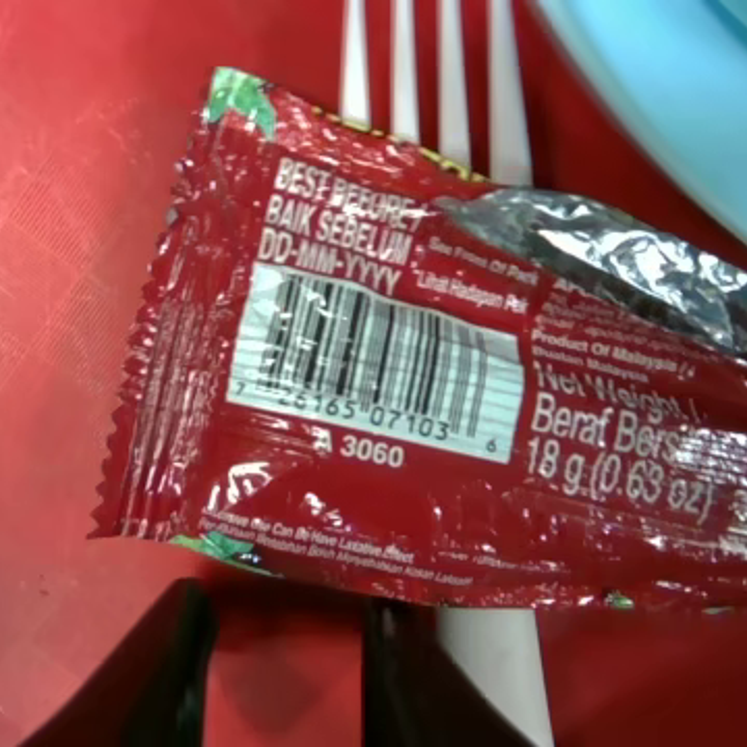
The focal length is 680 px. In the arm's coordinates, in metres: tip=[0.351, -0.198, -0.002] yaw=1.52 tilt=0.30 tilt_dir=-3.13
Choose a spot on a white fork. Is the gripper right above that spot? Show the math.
White fork: pixel (453, 61)
Spot straight below the gripper: (281, 595)
Error right in the picture ≈ 0.021 m
Error up in the picture ≈ 0.074 m
Picture right, in the arm's axes = (cos(yaw), sin(yaw)) = (cos(1.52), sin(1.52)) = (0.051, 0.999)
Picture up, in the arm's axes = (-sin(yaw), cos(yaw)) = (-0.999, 0.051)
Move = error right * picture right + error up * picture up = 0.021 * (0.051, 0.999) + 0.074 * (-0.999, 0.051) = (-0.073, 0.025) m
Goal = tip + move = (0.351, -0.198) + (-0.073, 0.025) = (0.278, -0.173) m
Distance to move = sqrt((-0.073)^2 + 0.025^2) = 0.077 m
Lined up (within 0.02 m)? 0.077 >= 0.02, so no
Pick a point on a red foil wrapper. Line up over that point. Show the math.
Red foil wrapper: pixel (494, 416)
Spot straight below the gripper: (281, 595)
Error right in the picture ≈ 0.025 m
Error up in the picture ≈ 0.030 m
Picture right, in the arm's axes = (cos(yaw), sin(yaw)) = (cos(1.52), sin(1.52)) = (0.051, 0.999)
Picture up, in the arm's axes = (-sin(yaw), cos(yaw)) = (-0.999, 0.051)
Move = error right * picture right + error up * picture up = 0.025 * (0.051, 0.999) + 0.030 * (-0.999, 0.051) = (-0.029, 0.027) m
Goal = tip + move = (0.351, -0.198) + (-0.029, 0.027) = (0.322, -0.171) m
Distance to move = sqrt((-0.029)^2 + 0.027^2) = 0.040 m
Lined up to begin with (within 0.02 m)? 0.040 >= 0.02, so no
